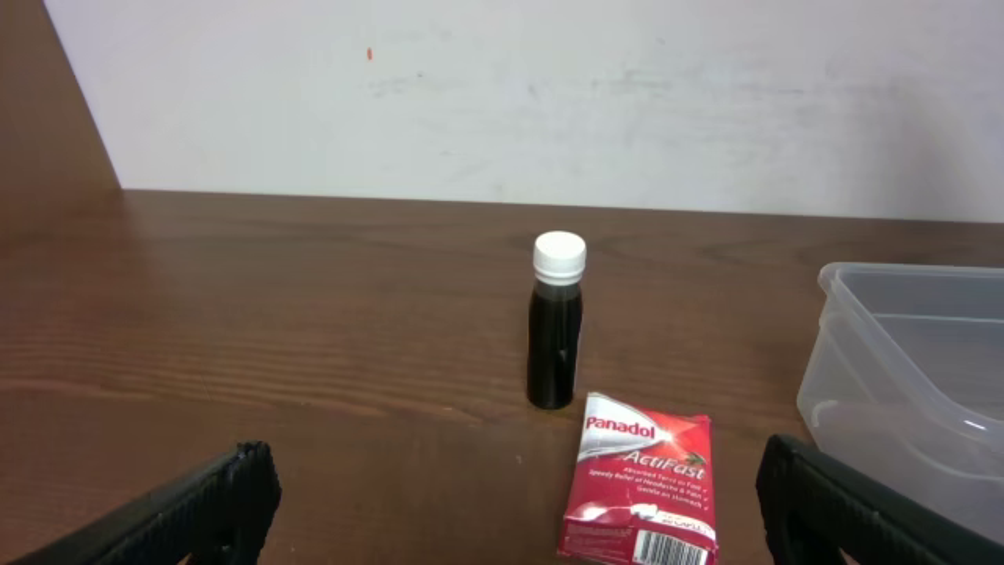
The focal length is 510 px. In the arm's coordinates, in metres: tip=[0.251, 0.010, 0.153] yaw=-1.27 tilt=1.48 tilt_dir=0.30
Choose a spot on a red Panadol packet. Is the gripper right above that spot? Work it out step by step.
Red Panadol packet: pixel (639, 515)
Going straight down, the gripper lands: below the picture
Gap right in the picture ≈ 0.066 m
Gap up in the picture ≈ 0.080 m
Picture right, in the arm's axes = (cos(yaw), sin(yaw)) = (cos(-1.27), sin(-1.27)) = (0.296, -0.955)
Picture up, in the arm's axes = (-sin(yaw), cos(yaw)) = (0.955, 0.296)
Move = gap right * picture right + gap up * picture up = 0.066 * (0.296, -0.955) + 0.080 * (0.955, 0.296) = (0.096, -0.039) m
Target = tip + move = (0.251, 0.010) + (0.096, -0.039) = (0.347, -0.029) m
Distance to move = sqrt(0.096^2 + (-0.039)^2) = 0.104 m
Lined up (within 0.02 m)? 0.104 >= 0.02, so no
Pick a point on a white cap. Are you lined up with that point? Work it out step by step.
White cap: pixel (559, 248)
Going straight down, the gripper lands: below the picture
Gap right in the picture ≈ 0.032 m
Gap up in the picture ≈ 0.192 m
Picture right, in the arm's axes = (cos(yaw), sin(yaw)) = (cos(-1.27), sin(-1.27)) = (0.296, -0.955)
Picture up, in the arm's axes = (-sin(yaw), cos(yaw)) = (0.955, 0.296)
Move = gap right * picture right + gap up * picture up = 0.032 * (0.296, -0.955) + 0.192 * (0.955, 0.296) = (0.193, 0.026) m
Target = tip + move = (0.251, 0.010) + (0.193, 0.026) = (0.444, 0.036) m
Distance to move = sqrt(0.193^2 + 0.026^2) = 0.195 m
Lined up (within 0.02 m)? 0.195 >= 0.02, so no
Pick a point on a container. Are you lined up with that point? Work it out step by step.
Container: pixel (901, 394)
Going straight down, the gripper lands: below the picture
Gap right in the picture ≈ 0.191 m
Gap up in the picture ≈ 0.114 m
Picture right, in the arm's axes = (cos(yaw), sin(yaw)) = (cos(-1.27), sin(-1.27)) = (0.296, -0.955)
Picture up, in the arm's axes = (-sin(yaw), cos(yaw)) = (0.955, 0.296)
Move = gap right * picture right + gap up * picture up = 0.191 * (0.296, -0.955) + 0.114 * (0.955, 0.296) = (0.165, -0.149) m
Target = tip + move = (0.251, 0.010) + (0.165, -0.149) = (0.416, -0.139) m
Distance to move = sqrt(0.165^2 + (-0.149)^2) = 0.222 m
Lined up (within 0.02 m)? 0.222 >= 0.02, so no
